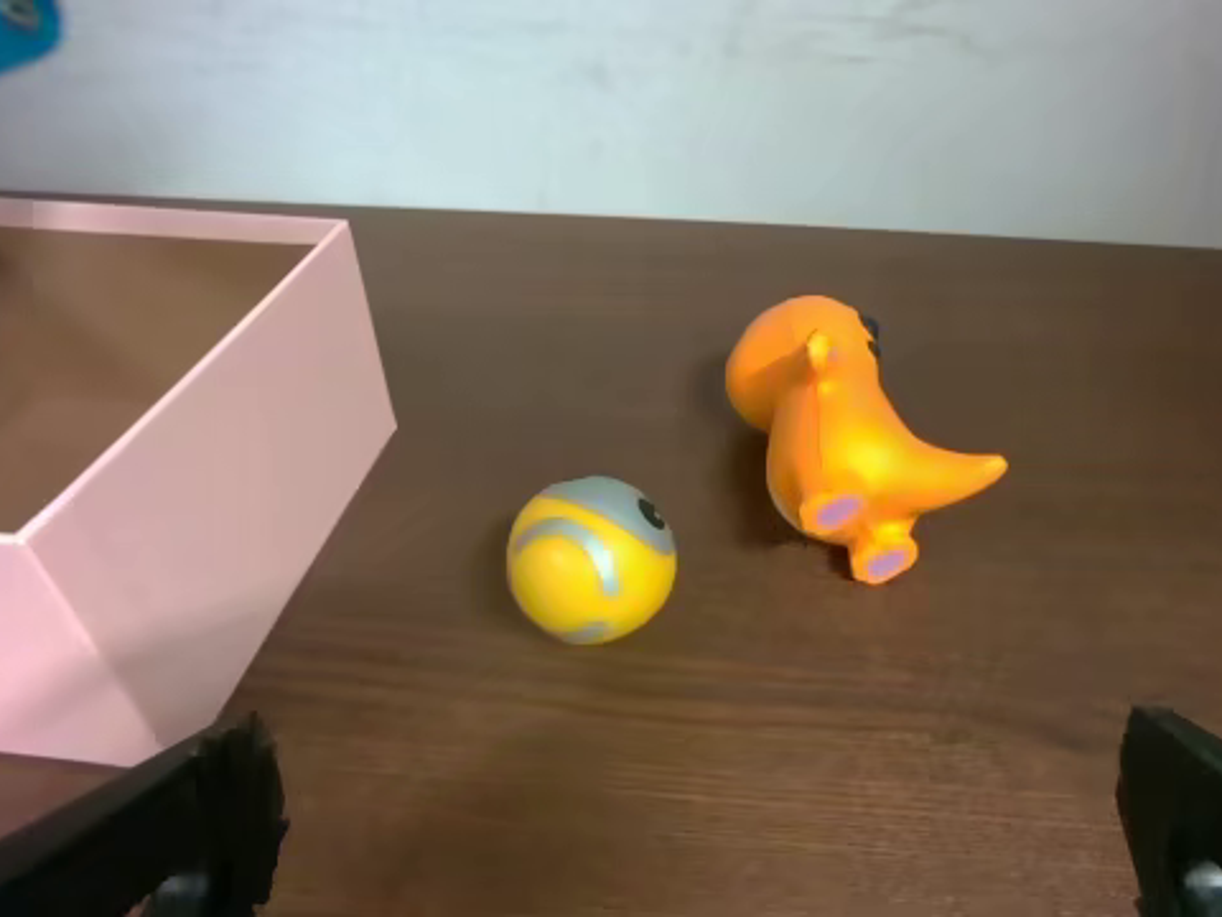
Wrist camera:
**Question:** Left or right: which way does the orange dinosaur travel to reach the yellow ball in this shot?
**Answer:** left

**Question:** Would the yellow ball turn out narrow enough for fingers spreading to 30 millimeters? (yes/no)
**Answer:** No

